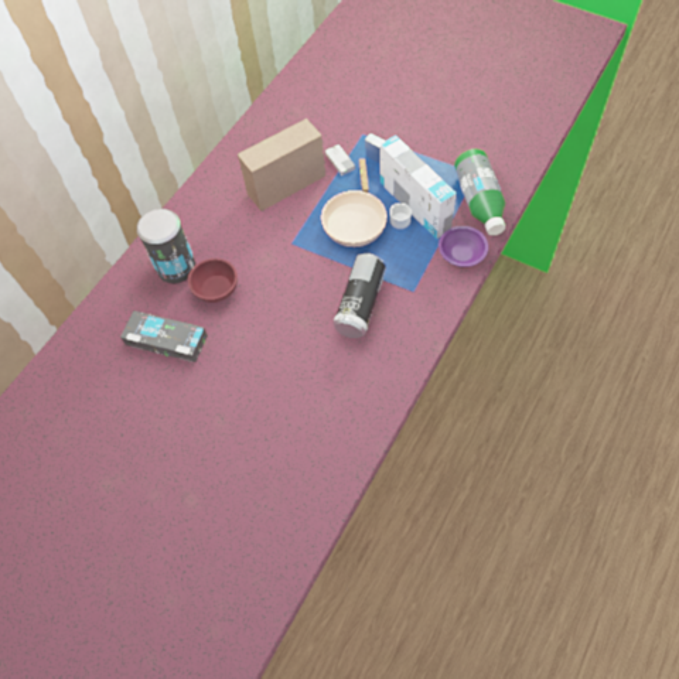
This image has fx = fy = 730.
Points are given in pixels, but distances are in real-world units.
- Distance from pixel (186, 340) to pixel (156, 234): 169 mm
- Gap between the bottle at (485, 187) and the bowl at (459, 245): 8 mm
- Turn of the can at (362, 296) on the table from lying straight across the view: 73°
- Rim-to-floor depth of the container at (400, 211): 23 mm
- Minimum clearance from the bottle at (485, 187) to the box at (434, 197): 37 mm
